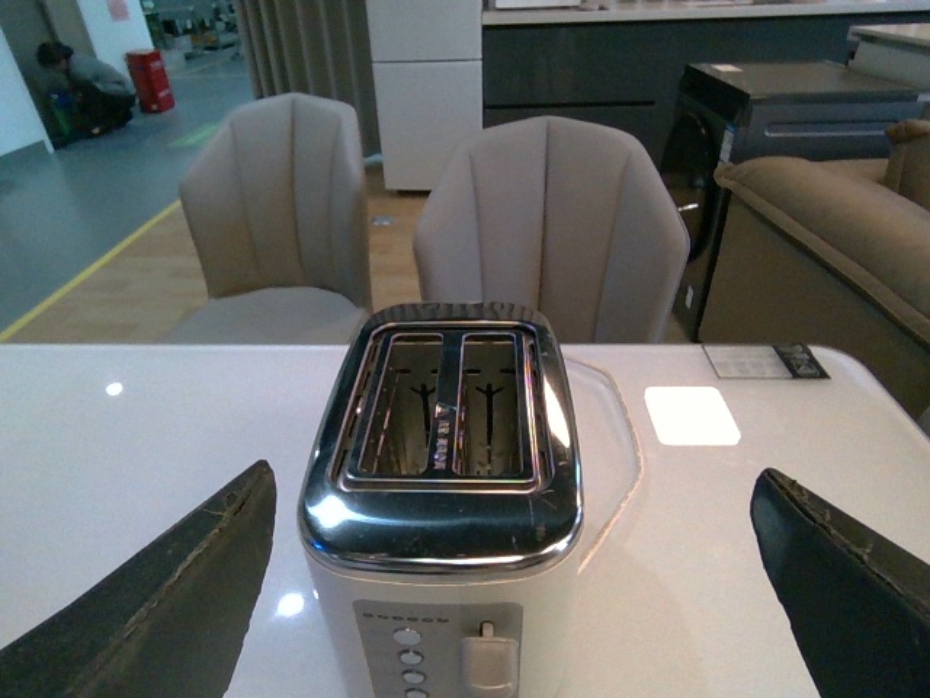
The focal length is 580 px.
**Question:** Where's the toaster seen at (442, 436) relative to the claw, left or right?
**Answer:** left

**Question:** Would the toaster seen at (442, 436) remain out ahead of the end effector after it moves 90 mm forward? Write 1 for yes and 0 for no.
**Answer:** 1

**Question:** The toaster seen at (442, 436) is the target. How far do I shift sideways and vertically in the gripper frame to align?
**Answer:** left: 22 mm / down: 138 mm

